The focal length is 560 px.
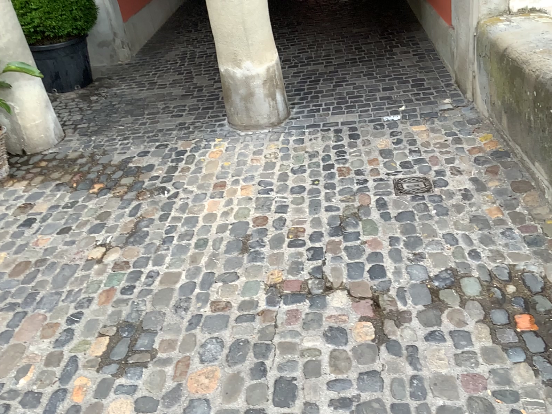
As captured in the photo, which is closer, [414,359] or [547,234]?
[414,359]

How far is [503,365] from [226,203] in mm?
1700

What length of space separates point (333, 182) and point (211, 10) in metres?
1.41

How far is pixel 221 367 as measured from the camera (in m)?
2.05

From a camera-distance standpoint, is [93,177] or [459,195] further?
[93,177]

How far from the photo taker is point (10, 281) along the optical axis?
2712 millimetres

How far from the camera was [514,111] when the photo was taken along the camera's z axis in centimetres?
292

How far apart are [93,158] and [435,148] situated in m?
2.28

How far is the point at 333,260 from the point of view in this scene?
252cm

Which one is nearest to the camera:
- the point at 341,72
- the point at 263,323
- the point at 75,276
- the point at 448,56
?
the point at 263,323

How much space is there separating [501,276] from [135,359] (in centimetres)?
149

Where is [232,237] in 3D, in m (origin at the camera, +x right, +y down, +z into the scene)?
(-0.22, 0.15, 2.81)

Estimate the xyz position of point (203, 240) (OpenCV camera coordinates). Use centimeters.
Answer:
(-37, 17, 282)

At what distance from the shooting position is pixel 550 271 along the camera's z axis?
88.2 inches

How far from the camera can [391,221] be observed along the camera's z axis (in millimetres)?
2709

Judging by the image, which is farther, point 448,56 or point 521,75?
point 448,56

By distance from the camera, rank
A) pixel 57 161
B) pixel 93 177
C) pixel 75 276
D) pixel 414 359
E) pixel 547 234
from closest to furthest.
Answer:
pixel 414 359 → pixel 547 234 → pixel 75 276 → pixel 93 177 → pixel 57 161

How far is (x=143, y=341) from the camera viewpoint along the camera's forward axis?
2.23 metres

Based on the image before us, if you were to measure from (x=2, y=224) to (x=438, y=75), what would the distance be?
3.17 meters

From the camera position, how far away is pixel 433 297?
2.22 m

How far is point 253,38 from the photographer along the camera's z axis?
3.59 metres

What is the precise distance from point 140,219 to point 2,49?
5.49 ft

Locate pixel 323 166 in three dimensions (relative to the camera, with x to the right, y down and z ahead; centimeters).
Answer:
(28, -24, 328)
